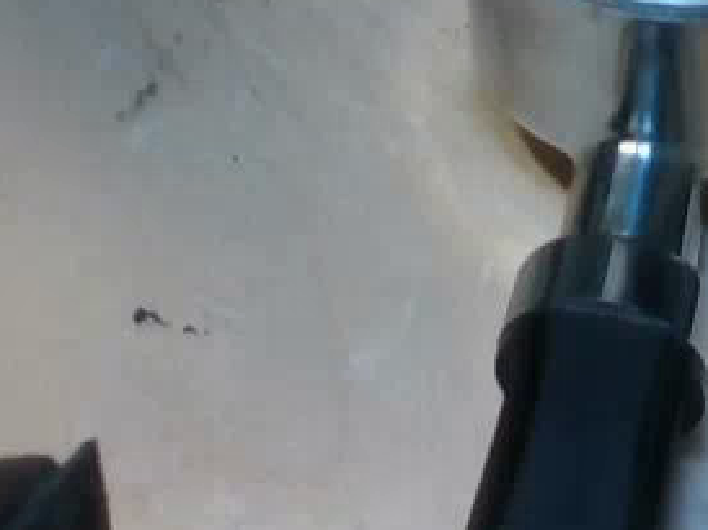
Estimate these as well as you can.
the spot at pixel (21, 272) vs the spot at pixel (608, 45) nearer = spot at pixel (608, 45)
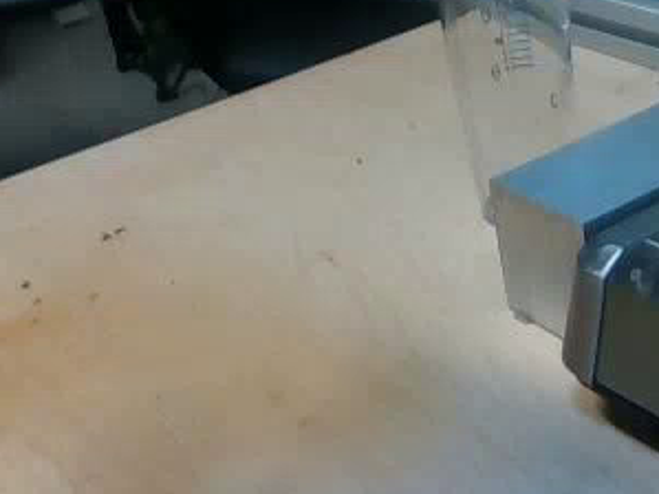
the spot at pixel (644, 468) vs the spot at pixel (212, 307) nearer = spot at pixel (644, 468)
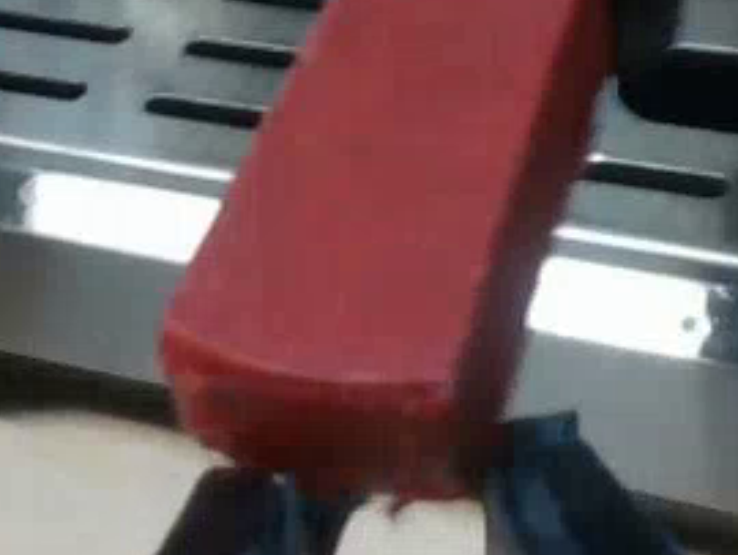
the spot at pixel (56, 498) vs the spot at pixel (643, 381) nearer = spot at pixel (643, 381)
